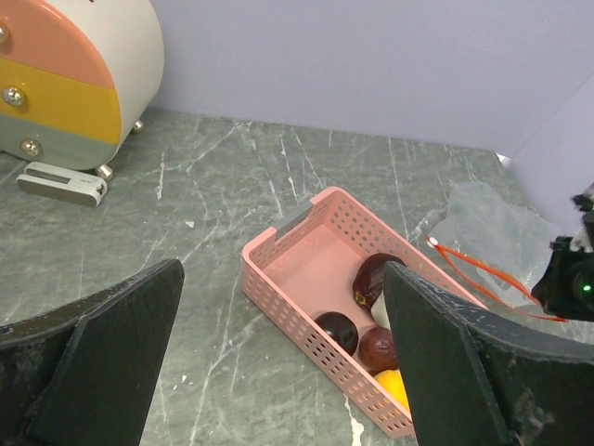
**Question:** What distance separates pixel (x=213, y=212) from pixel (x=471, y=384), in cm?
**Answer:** 51.9

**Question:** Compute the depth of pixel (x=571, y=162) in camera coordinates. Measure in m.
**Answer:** 0.825

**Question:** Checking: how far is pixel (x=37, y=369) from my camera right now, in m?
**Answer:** 0.072

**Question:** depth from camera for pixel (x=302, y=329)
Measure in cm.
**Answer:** 43.4

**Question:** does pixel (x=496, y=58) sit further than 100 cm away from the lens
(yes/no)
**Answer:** No.

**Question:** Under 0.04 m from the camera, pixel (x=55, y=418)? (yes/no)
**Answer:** No.

